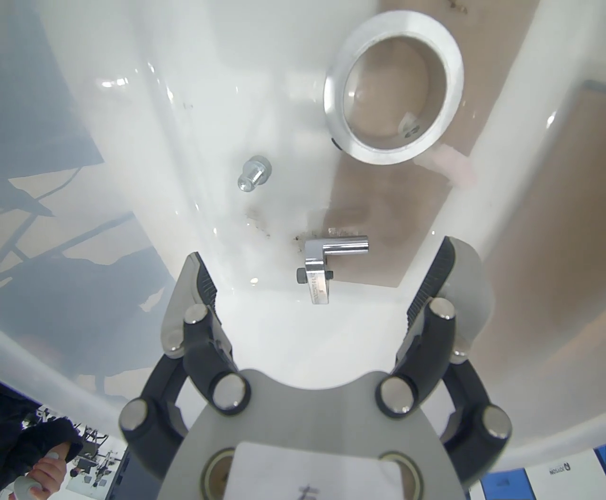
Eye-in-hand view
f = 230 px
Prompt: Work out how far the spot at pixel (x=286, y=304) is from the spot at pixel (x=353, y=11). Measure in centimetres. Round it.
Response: 18 cm

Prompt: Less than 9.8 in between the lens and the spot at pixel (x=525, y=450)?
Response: Yes

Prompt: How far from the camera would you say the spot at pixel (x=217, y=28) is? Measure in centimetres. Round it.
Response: 8 cm

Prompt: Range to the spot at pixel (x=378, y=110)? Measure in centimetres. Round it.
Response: 9 cm

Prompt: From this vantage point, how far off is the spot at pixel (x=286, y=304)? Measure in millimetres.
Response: 183 mm

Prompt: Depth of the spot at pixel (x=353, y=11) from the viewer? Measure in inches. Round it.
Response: 3 in

